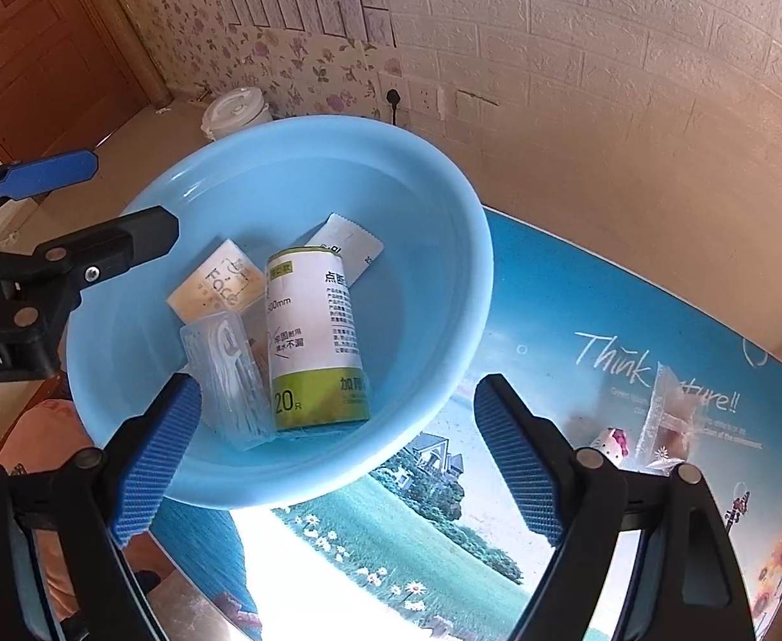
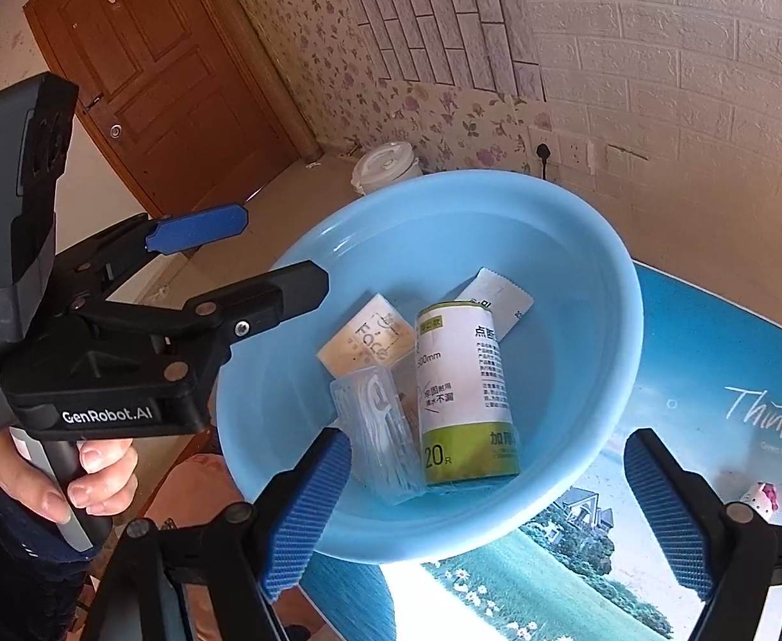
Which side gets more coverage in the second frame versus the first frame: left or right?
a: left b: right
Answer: a
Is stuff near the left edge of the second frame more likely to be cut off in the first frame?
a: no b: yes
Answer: b
